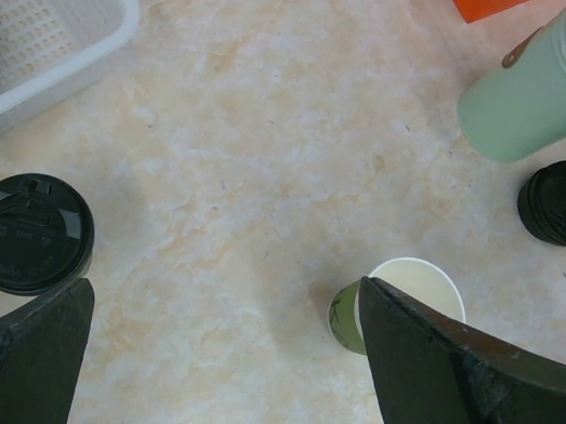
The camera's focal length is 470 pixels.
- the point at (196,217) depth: 46 cm
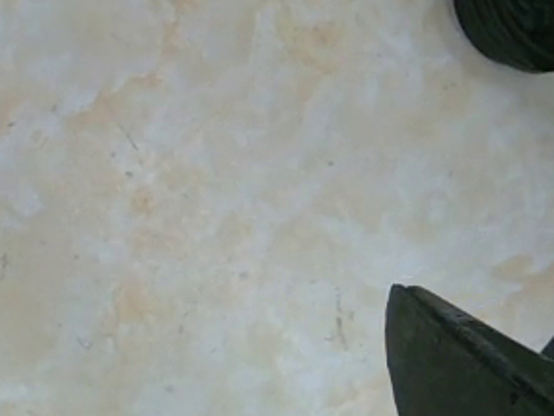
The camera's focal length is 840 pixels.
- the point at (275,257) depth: 43 cm
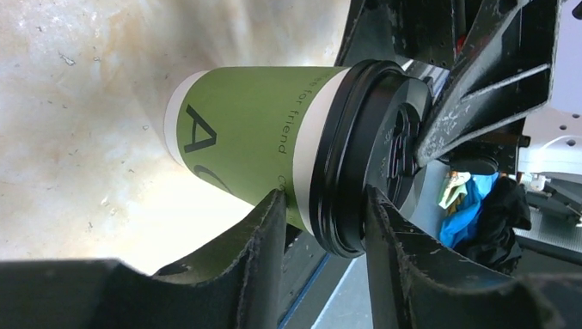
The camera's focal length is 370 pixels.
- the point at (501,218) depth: 81 cm
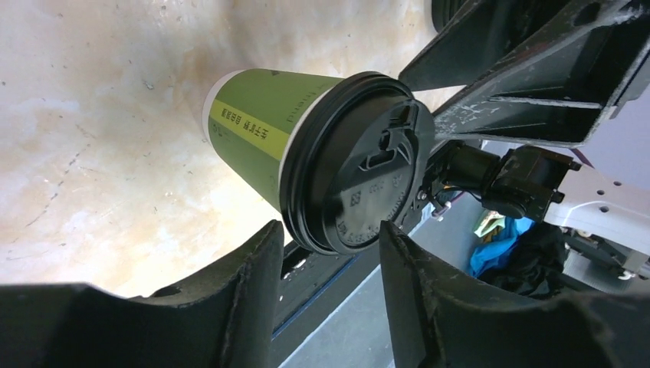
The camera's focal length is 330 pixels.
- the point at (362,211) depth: 15 cm
